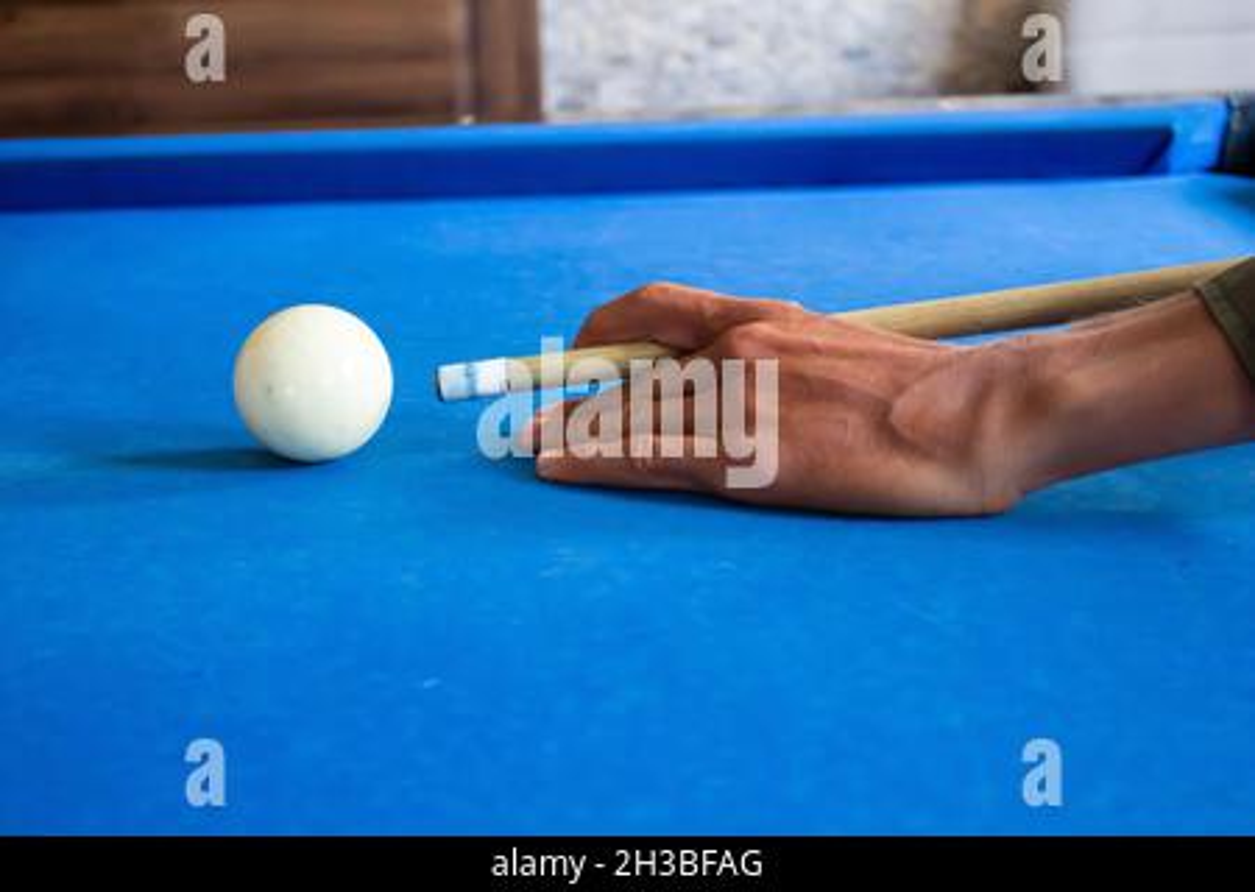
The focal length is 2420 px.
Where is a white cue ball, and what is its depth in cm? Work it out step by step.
Pixel: (313, 383)
Edges: (235, 372), (391, 394)
Span in pixels = sqrt((391 - 235)**2 + (394 - 372)**2) = 158 px
Physical span ~ 5.9 cm
Depth = focal length * physical span / span in pixels = 2420 * 5.9 / 158 = 90.4 cm
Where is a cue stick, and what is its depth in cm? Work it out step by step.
Pixel: (882, 319)
Edges: (436, 386), (1239, 257)
Span in pixels = sqrt((1239 - 436)**2 + (386 - 257)**2) = 813 px
Physical span ~ 31.1 cm
Depth = focal length * physical span / span in pixels = 2420 * 31.1 / 813 = 92.6 cm
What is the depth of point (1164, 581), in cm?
79.0
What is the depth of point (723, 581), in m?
0.795
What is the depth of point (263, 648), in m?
0.757
